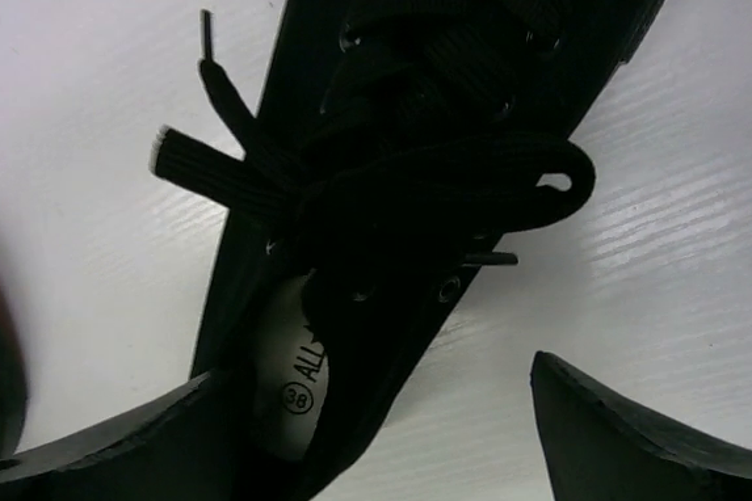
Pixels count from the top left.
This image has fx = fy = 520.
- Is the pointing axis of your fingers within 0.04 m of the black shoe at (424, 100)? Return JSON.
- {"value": false}
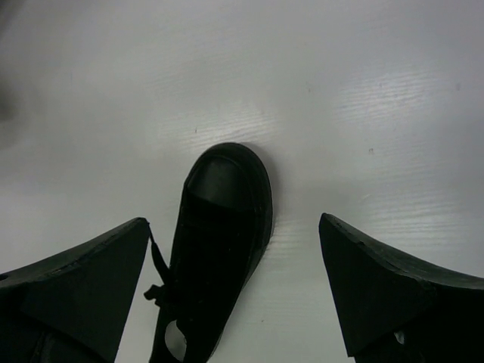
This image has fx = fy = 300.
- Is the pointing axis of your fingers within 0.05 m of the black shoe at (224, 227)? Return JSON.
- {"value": false}
